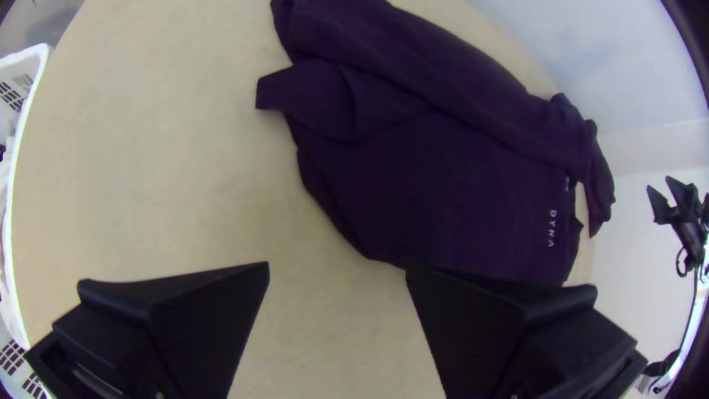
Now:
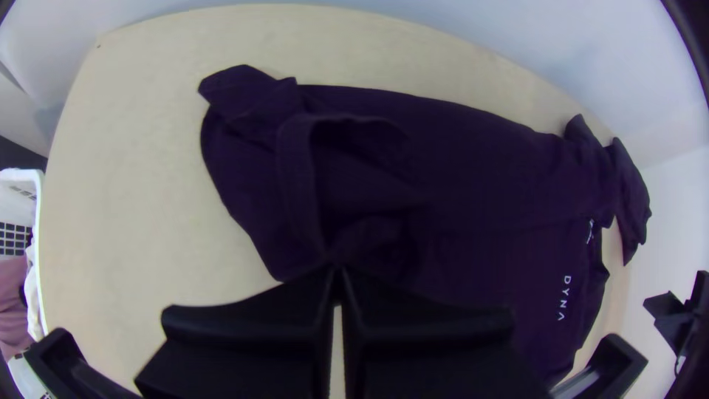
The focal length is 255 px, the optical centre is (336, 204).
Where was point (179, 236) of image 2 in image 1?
[247, 82]
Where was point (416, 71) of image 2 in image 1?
[449, 21]
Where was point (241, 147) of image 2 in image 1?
[328, 21]
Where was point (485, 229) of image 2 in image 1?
[497, 144]
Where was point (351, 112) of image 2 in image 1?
[410, 28]
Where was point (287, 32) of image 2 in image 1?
out of view
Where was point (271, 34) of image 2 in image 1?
out of view
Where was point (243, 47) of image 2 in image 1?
out of view
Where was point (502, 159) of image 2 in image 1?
[507, 99]
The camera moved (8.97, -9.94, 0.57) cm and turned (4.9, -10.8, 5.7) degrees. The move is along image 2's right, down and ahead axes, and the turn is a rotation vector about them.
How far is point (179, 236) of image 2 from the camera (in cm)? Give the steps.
Match in image 1: (247, 82)
Lens distortion: too large to triangulate
Depth by eye ≈ 18.5 cm
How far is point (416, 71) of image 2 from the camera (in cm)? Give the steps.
Match in image 1: (449, 21)
Lens distortion: too large to triangulate
Depth by eye ≈ 24.3 cm
